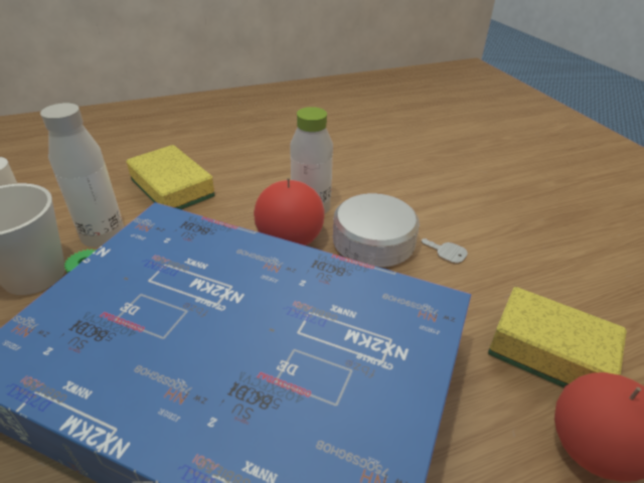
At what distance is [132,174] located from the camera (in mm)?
559

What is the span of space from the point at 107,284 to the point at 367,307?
199mm

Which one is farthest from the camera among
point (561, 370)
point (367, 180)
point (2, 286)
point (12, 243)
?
point (367, 180)

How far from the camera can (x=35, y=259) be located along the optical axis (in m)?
0.41

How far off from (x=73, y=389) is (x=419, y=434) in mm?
210

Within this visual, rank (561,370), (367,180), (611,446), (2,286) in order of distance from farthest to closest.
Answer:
(367,180)
(2,286)
(561,370)
(611,446)

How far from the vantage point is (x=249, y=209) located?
53.3 centimetres

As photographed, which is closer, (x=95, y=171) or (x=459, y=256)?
(x=95, y=171)

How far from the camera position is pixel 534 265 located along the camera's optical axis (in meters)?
0.47

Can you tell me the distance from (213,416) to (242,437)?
2.2 centimetres

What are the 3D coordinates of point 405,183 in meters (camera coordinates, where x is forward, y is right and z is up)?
(0.582, 0.102, 0.071)

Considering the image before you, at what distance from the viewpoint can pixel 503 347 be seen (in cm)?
37.1

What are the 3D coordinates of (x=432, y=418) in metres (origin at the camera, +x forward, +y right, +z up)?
(0.283, 0.066, -0.105)

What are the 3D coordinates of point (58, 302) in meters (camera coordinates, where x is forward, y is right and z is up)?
(0.348, -0.192, -0.045)

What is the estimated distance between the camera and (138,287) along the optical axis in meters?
0.36

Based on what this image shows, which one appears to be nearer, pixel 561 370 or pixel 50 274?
pixel 561 370

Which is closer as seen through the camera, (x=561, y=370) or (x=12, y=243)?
(x=561, y=370)

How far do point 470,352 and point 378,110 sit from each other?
1.533 ft

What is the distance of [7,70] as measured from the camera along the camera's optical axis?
67.1 centimetres

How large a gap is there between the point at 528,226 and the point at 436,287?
211 millimetres

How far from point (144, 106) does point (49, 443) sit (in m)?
0.57

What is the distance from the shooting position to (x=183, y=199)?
523 mm

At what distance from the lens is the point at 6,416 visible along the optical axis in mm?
293
